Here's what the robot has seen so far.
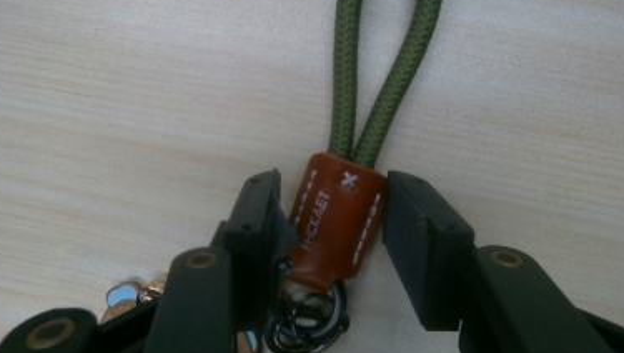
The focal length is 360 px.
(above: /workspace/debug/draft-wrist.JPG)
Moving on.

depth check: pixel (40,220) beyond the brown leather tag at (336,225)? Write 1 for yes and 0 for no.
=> 1
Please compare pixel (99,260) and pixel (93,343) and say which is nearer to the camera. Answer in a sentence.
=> Looking at pixel (99,260) and pixel (93,343), what sits nearer the lens is pixel (93,343).
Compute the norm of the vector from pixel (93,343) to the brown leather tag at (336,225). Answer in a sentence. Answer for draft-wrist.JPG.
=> As the crow flies, pixel (93,343) to the brown leather tag at (336,225) is 5.7 cm.
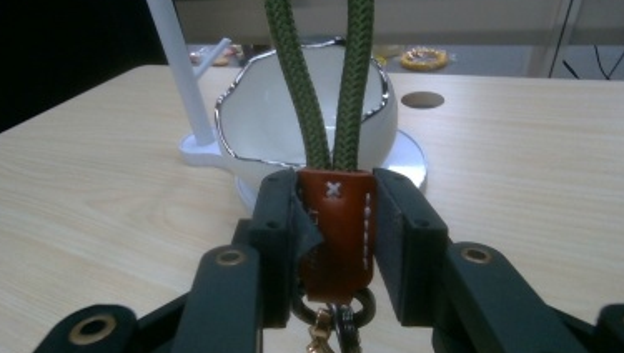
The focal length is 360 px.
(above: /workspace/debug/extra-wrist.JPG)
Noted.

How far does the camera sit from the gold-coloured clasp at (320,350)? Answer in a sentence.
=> The range from the camera to the gold-coloured clasp at (320,350) is 9.8 cm.
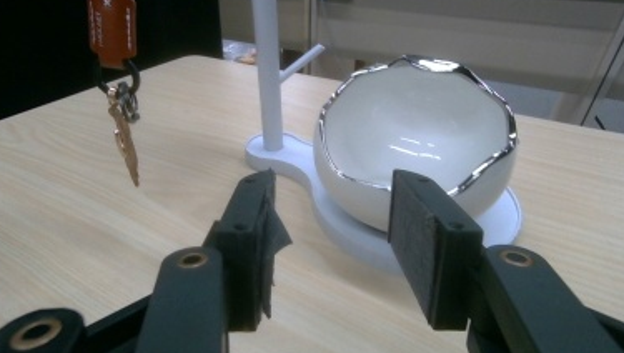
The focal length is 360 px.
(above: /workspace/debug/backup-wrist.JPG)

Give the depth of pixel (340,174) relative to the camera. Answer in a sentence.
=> Pixel (340,174) sits 22.7 cm from the camera.
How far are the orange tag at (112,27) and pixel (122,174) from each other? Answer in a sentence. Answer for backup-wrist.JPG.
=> The orange tag at (112,27) and pixel (122,174) sit about 18.7 cm from each other.
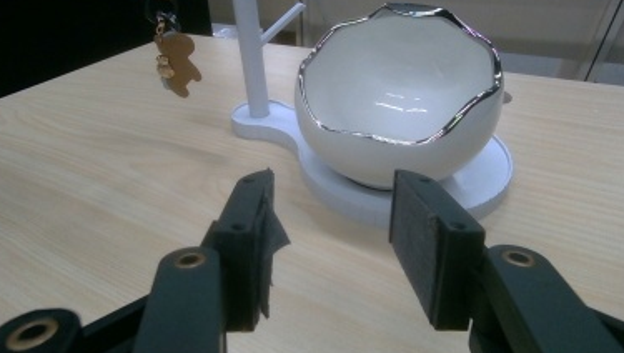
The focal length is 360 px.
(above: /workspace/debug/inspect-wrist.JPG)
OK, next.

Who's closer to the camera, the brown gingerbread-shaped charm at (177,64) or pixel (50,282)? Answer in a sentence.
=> Of the brown gingerbread-shaped charm at (177,64) and pixel (50,282), the lower depth value goes to pixel (50,282).
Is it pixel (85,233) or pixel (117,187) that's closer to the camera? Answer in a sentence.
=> Between pixel (85,233) and pixel (117,187), the lens is nearest to pixel (85,233).
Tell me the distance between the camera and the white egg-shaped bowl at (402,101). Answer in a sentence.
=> The distance from the camera to the white egg-shaped bowl at (402,101) is 28.4 cm.
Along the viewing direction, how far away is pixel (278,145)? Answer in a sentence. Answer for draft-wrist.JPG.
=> The estimated depth of pixel (278,145) from the camera is 13.1 cm.
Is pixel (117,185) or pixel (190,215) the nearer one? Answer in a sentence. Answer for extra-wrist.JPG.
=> Comparing pixel (117,185) with pixel (190,215), the nearer to the camera is pixel (190,215).
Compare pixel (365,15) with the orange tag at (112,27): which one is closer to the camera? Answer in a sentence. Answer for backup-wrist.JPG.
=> Weighing pixel (365,15) against the orange tag at (112,27) for camera distance, the nearer is the orange tag at (112,27).
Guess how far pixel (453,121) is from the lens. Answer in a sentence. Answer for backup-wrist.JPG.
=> The picture puts pixel (453,121) at a depth of 27.7 cm.
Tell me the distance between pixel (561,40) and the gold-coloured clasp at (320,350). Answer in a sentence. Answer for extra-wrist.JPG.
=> The distance from pixel (561,40) to the gold-coloured clasp at (320,350) is 168.5 cm.
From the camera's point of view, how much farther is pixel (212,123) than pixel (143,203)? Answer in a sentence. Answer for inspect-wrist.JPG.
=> The front-to-back separation from pixel (143,203) back to pixel (212,123) is 10.1 cm.
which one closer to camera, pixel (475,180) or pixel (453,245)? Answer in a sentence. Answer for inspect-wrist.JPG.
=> When pixel (475,180) and pixel (453,245) are compared by distance to the camera, the closer is pixel (453,245).
